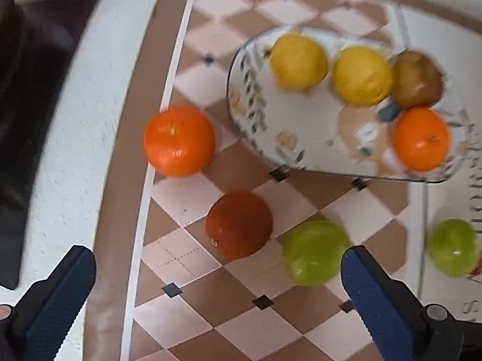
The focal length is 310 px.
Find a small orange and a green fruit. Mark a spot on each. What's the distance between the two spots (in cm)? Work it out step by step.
Small orange: pixel (180, 136), depth ≈ 24.9 cm
Green fruit: pixel (315, 246), depth ≈ 22.0 cm
Difference across the image ≈ 13.7 cm
Depth difference = 24.9 - 22.0 = 2.9 cm
Distance = sqrt(difference across the image^2 + depth difference^2) = sqrt(13.7^2 + 2.9^2) = 14.0 cm
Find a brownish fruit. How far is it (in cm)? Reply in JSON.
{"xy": [418, 78], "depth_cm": 24.2}
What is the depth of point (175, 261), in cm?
26.7
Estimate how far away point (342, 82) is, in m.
0.260
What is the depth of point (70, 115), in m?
0.316
